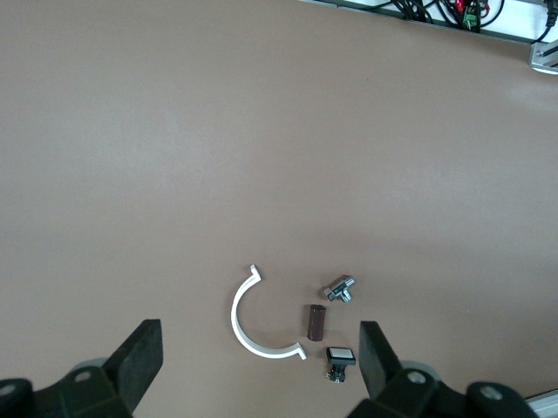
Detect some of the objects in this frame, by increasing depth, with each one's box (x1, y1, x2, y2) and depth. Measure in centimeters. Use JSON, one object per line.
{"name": "dark brown cylinder", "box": [307, 305, 326, 341], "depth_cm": 62.2}
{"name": "metal pipe fitting", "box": [324, 275, 356, 302], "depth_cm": 62.6}
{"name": "white curved plastic part", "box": [231, 265, 306, 360], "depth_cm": 62.9}
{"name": "black plastic part", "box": [326, 347, 356, 383], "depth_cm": 63.7}

